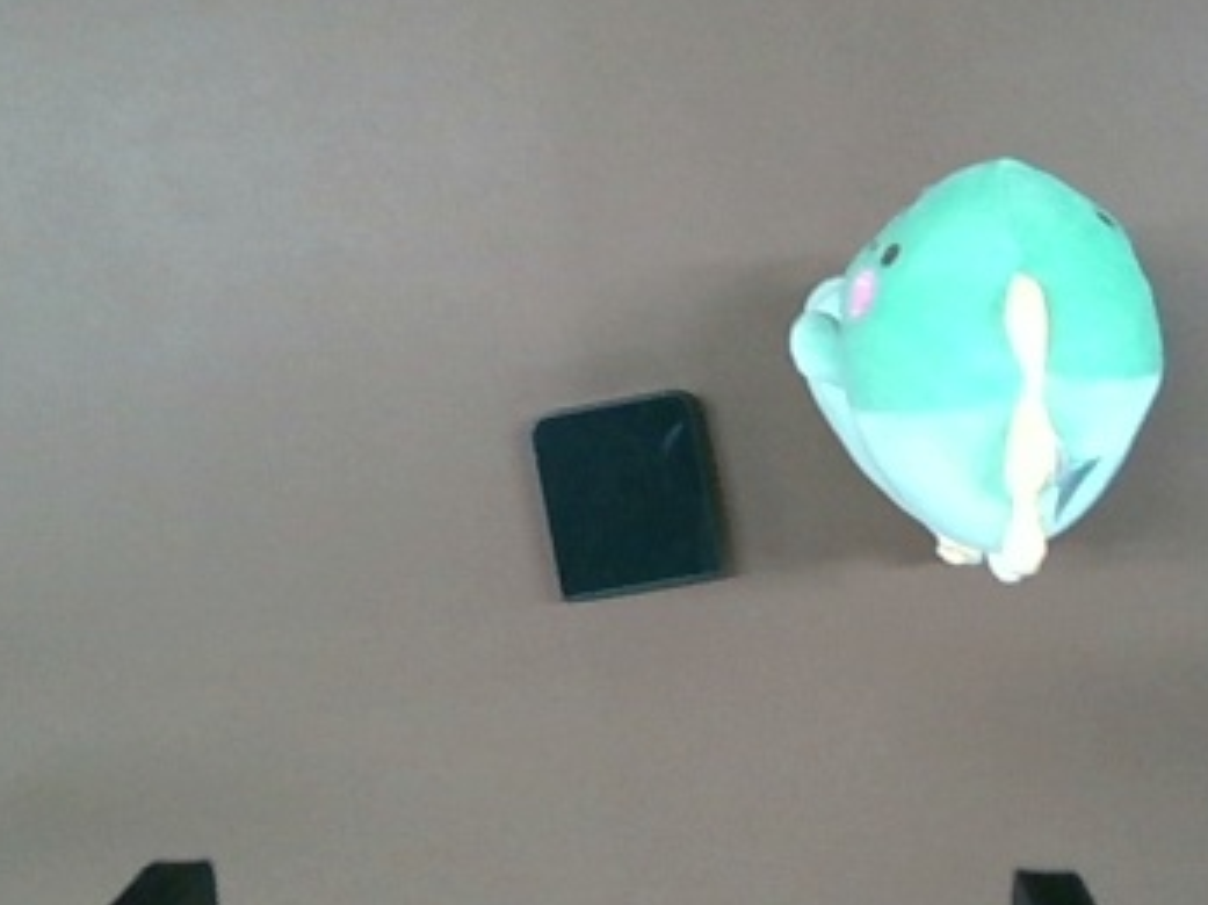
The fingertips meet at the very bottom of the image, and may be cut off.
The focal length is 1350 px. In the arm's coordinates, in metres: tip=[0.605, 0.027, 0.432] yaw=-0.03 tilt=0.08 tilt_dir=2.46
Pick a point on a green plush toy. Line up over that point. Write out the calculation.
Green plush toy: pixel (979, 356)
Where the gripper would land: (741, 478)
Gap right in the image ≈ 0.078 m
Gap up in the image ≈ 0.058 m
Image right, in the arm's axes = (cos(yaw), sin(yaw)) = (cos(-0.03), sin(-0.03)) = (1.000, -0.030)
Image up, in the arm's axes = (-sin(yaw), cos(yaw)) = (0.030, 1.000)
Move = gap right × image right + gap up × image up = 0.078 × (1.000, -0.030) + 0.058 × (0.030, 1.000) = (0.080, 0.056) m
New position = tip + move = (0.605, 0.027) + (0.080, 0.056) = (0.685, 0.083) m
Distance to move = √(0.080² + 0.056²) = 0.098 m
Lined up before the move (within 0.02 m)? 0.098 ≥ 0.02, so no
